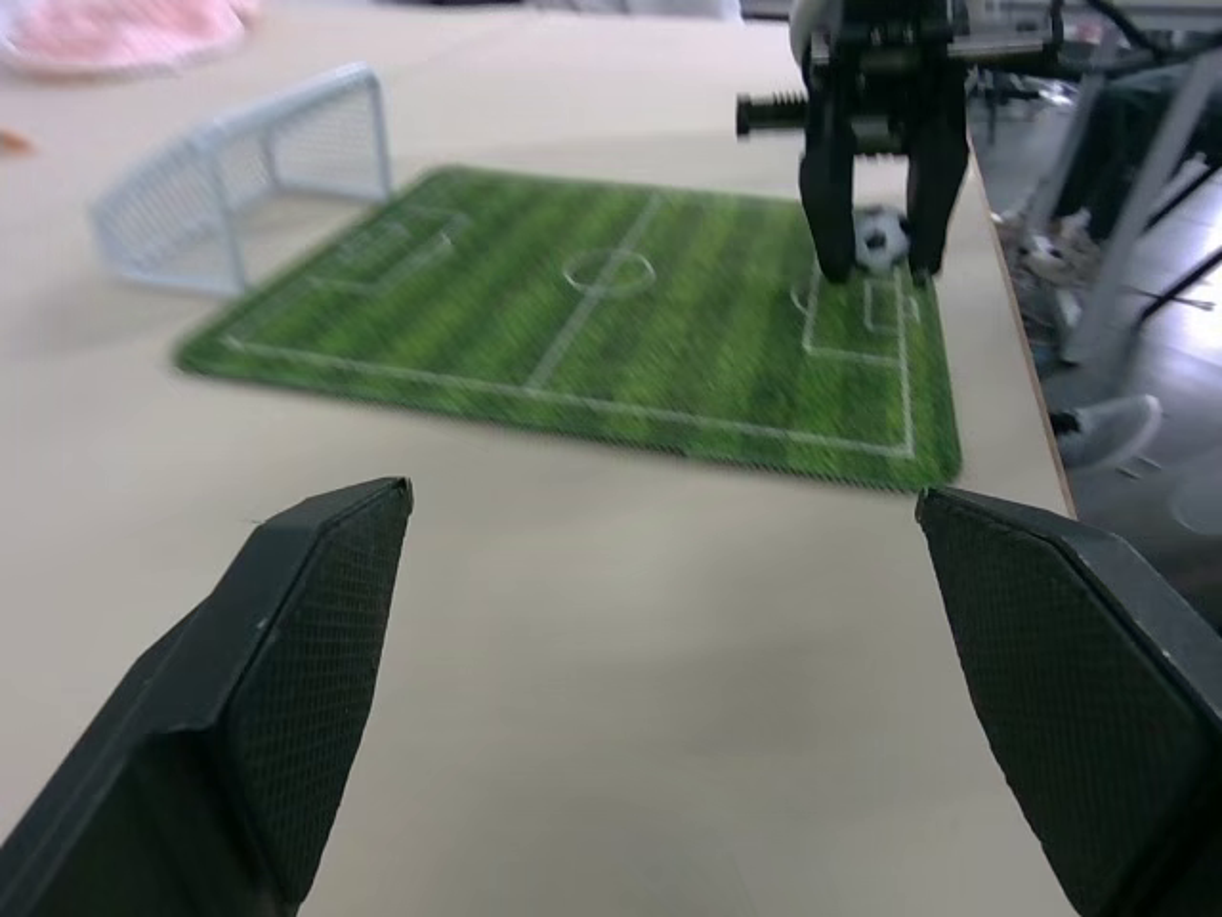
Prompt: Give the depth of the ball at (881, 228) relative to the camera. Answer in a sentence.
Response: The estimated depth of the ball at (881, 228) from the camera is 248 millimeters.

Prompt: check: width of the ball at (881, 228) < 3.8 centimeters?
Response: yes

